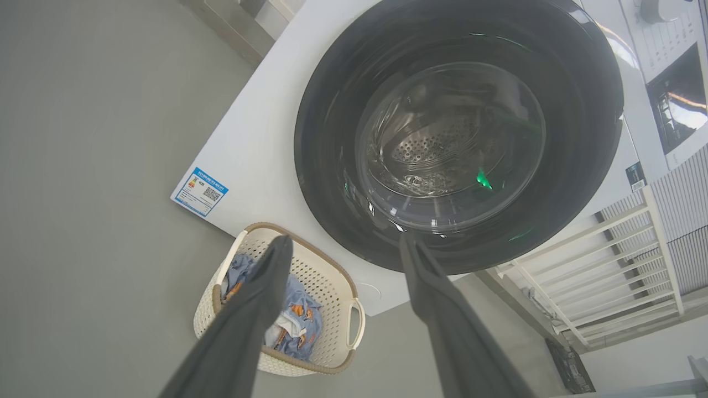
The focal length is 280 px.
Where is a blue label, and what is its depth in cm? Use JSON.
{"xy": [199, 191], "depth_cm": 50.8}
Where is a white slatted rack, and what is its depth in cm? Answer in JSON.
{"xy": [609, 265], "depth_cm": 154.1}
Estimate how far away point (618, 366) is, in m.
1.75
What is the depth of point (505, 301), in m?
1.56
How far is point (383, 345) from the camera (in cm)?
76.0
